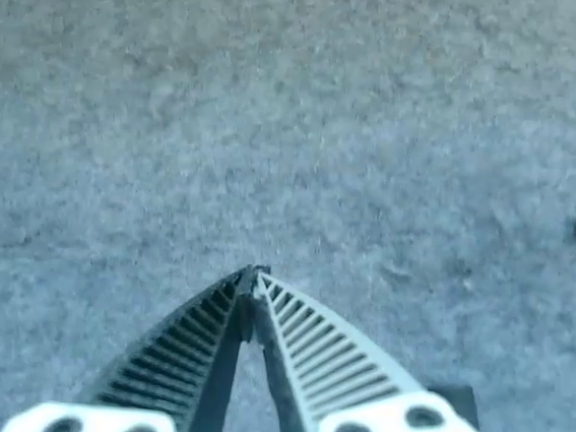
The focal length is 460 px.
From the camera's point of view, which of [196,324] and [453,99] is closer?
[196,324]

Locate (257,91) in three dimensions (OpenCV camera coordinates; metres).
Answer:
(-0.017, -0.069, 0.253)

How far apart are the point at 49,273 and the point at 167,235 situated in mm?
61

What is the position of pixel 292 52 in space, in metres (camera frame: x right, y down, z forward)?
(0.002, -0.093, 0.260)

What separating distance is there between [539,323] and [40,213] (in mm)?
246

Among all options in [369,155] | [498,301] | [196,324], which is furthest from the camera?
[369,155]

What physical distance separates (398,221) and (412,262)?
0.070 ft

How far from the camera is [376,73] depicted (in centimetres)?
25.2

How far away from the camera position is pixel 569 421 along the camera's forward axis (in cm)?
19.2

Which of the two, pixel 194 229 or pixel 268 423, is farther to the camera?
pixel 194 229

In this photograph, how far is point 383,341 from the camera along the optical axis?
0.21 m

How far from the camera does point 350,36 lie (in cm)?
26.1

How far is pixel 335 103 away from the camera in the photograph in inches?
9.74

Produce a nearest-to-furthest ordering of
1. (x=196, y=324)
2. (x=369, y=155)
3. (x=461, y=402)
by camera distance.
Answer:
1. (x=196, y=324)
2. (x=461, y=402)
3. (x=369, y=155)

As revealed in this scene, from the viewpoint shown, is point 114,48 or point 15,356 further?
point 114,48

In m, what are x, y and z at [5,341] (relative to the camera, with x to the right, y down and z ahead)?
(-0.134, 0.059, 0.216)

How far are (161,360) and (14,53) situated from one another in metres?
0.26

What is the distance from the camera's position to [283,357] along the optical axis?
96 mm

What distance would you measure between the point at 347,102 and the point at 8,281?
196 mm

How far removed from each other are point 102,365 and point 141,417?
152 millimetres

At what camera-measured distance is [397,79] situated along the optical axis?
25.0 cm

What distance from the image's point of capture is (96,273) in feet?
0.73

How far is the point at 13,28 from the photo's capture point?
280 millimetres
